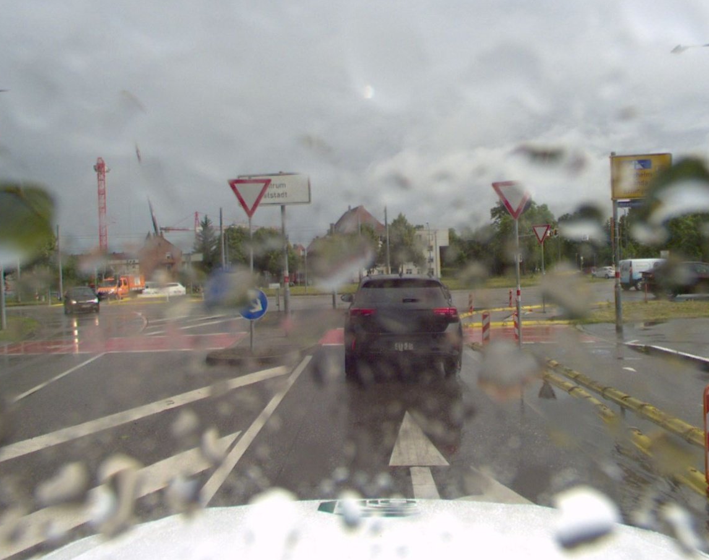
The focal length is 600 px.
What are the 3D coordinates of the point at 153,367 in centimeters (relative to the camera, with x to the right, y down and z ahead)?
(-364, 157, 1092)

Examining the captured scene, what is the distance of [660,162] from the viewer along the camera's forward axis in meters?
15.0

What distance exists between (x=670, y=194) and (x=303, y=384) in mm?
11453

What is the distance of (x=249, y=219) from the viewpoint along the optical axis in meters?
11.3

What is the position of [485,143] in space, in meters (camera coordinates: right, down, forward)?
(2.45, -2.52, 11.18)

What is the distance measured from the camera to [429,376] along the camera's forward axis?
8.54 meters

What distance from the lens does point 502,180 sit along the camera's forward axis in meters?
11.5

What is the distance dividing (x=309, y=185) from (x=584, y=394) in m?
9.95

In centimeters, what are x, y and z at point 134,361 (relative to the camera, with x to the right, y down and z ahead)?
(-445, 162, 1223)

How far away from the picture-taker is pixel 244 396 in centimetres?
768

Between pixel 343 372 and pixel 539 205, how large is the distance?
5.07 m

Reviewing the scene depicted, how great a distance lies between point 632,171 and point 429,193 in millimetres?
6712

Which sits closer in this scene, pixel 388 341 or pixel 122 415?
pixel 122 415

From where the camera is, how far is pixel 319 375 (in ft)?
28.7

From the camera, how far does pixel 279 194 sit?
15331 mm

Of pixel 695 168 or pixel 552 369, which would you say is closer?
pixel 552 369

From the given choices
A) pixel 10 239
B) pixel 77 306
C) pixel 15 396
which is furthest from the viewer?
pixel 10 239

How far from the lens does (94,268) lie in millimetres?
68078

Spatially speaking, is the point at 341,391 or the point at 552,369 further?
the point at 552,369

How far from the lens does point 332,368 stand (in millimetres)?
8496

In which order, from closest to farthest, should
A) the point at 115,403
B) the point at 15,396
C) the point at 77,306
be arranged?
the point at 115,403, the point at 15,396, the point at 77,306

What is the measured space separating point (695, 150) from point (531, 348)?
7121 millimetres

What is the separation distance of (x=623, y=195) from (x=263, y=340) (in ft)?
31.9
